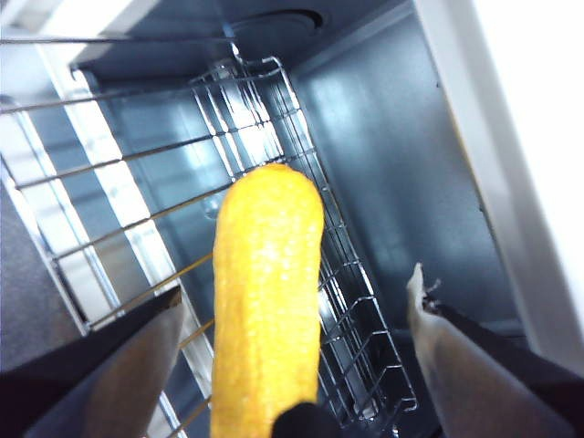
What left-right and up-down translation of the end effector aligns it with the corn at (265, 275), leaving depth alone in centimetres?
Answer: Left by 1.2 cm and up by 0.1 cm.
Please estimate how far the corn at (265, 275) lies ahead of the gripper tips along its pointing axis.
A. 2.5 cm
B. 1.3 cm
Answer: B
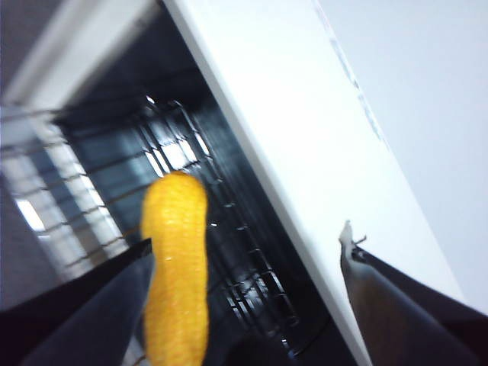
What left-right and up-down translation of the end effector aligns it with the corn at (178, 268), leaving depth alone?
A. left by 4.3 cm and down by 4.9 cm
B. left by 4.3 cm and up by 4.9 cm
C. right by 4.3 cm and down by 4.9 cm
D. right by 4.3 cm and up by 4.9 cm
Answer: A
Please estimate how far the corn at (178, 268) lies ahead of the gripper tips along its pointing axis.
A. 3.6 cm
B. 9.1 cm
C. 5.7 cm
D. 2.2 cm
Answer: C
